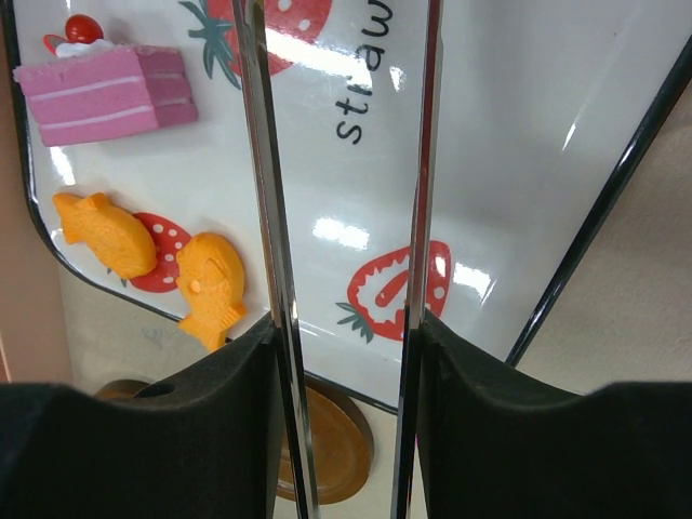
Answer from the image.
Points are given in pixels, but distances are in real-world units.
From point (170,111) to point (614,260) it is 196 mm.
The distance separating point (106,98) and point (506,400) is roughly 188 mm.
Looking through the camera, point (256,337) is about 107 mm away.
